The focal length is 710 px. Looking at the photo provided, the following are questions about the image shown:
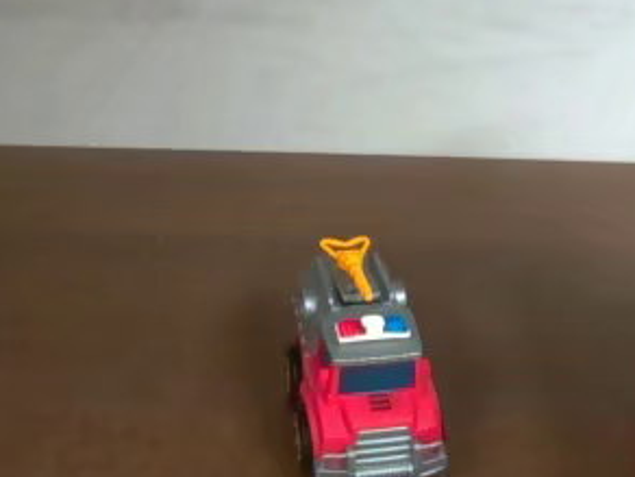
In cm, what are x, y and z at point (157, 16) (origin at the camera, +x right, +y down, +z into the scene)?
(-13.1, -18.2, 58.1)

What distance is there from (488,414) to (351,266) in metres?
0.100

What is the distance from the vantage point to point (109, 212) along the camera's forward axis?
52.6 centimetres

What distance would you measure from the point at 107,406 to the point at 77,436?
0.023 m

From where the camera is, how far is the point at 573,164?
60.7 centimetres

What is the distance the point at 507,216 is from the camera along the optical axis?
0.523m

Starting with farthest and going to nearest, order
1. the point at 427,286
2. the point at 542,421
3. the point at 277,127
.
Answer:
the point at 277,127 > the point at 427,286 > the point at 542,421

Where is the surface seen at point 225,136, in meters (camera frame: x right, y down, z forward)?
(-0.082, -0.090, 0.625)

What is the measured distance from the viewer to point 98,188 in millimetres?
560

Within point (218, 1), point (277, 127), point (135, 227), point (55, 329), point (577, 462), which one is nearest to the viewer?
point (577, 462)

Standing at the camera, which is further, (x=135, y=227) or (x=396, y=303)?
(x=135, y=227)

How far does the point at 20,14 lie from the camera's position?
588 mm

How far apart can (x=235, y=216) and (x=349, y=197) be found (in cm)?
9.1

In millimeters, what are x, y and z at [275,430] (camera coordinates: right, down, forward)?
(-20, 90, 333)

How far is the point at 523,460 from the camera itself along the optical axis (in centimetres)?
31.8

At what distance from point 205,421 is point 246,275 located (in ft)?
0.430

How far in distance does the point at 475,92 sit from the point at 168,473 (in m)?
0.412

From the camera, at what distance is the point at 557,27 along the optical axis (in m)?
0.563

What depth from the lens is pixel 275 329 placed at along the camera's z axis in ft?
1.317

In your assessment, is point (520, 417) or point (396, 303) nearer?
point (396, 303)

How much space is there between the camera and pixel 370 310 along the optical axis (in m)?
0.310

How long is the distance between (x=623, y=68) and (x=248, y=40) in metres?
0.306

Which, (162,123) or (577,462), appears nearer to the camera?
(577,462)
